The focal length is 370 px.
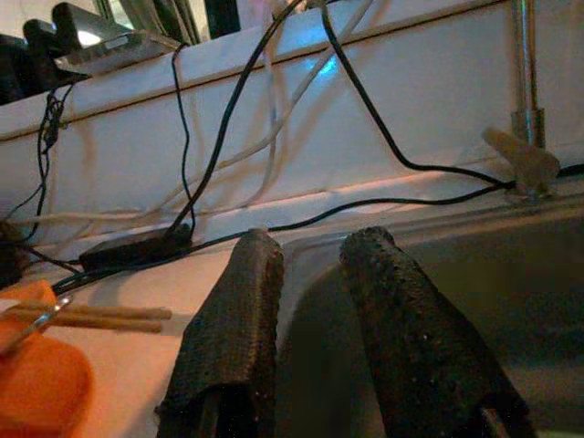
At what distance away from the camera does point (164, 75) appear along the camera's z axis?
16.23 inches

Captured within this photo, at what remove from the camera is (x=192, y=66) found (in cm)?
40.4

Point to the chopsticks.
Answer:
(88,316)

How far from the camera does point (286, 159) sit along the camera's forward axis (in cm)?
43.2

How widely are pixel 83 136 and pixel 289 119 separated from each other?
267 mm

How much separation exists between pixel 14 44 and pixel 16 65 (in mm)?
30

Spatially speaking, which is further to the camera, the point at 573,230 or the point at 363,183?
the point at 363,183

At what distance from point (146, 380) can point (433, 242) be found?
0.855 feet

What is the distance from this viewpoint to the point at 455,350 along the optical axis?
0.060 metres

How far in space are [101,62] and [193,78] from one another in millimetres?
101

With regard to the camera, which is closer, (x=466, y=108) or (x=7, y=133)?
(x=466, y=108)

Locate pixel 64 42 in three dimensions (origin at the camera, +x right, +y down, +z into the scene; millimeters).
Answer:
(-299, -227, 480)

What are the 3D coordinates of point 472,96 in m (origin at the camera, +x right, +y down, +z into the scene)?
(0.185, -0.122, 0.374)

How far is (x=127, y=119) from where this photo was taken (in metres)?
0.443

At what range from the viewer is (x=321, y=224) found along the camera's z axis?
43.5cm

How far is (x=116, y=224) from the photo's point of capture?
492 millimetres

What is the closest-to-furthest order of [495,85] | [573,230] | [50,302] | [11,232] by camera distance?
[50,302] < [573,230] < [495,85] < [11,232]

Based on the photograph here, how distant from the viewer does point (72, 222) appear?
19.92 inches
